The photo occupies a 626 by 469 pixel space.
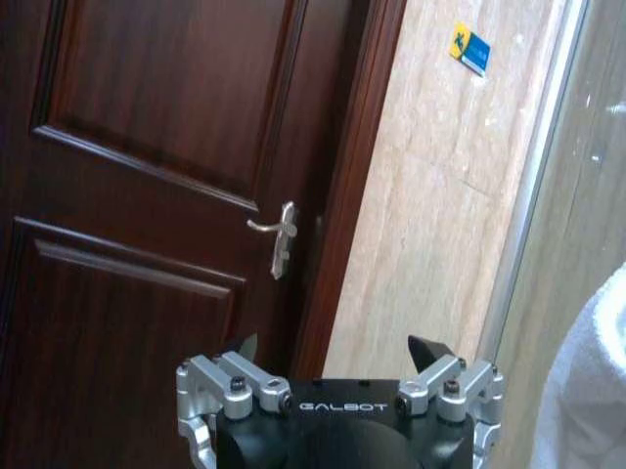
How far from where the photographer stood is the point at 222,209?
2.296 feet

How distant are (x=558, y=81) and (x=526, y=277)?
1.339 feet

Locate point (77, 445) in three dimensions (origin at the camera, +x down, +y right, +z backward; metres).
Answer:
(0.322, -0.492, -0.656)

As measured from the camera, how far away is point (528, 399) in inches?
32.24

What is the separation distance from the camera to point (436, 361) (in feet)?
0.477

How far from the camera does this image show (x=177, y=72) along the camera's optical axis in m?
0.644

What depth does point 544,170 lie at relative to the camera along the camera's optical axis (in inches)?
33.82

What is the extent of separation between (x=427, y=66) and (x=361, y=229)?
326 mm

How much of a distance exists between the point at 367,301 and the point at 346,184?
216 mm

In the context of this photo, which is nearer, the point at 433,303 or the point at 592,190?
the point at 433,303

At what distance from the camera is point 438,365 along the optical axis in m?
0.141

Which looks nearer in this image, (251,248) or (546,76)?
(251,248)

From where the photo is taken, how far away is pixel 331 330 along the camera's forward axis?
69.8 centimetres

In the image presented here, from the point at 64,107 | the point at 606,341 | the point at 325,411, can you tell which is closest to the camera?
the point at 325,411

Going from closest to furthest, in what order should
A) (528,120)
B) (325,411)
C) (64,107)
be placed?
(325,411)
(64,107)
(528,120)

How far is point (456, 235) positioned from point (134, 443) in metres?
0.844

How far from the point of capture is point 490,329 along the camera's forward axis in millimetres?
875

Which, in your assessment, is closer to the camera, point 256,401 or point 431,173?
point 256,401

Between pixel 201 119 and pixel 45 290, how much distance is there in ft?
1.257

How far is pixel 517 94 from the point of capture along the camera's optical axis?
84.9cm

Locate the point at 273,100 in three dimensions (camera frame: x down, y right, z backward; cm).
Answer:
(-23.2, -9.7, -71.8)

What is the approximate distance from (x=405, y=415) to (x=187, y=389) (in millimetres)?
98

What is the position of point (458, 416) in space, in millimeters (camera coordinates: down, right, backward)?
(50, 53, -118)
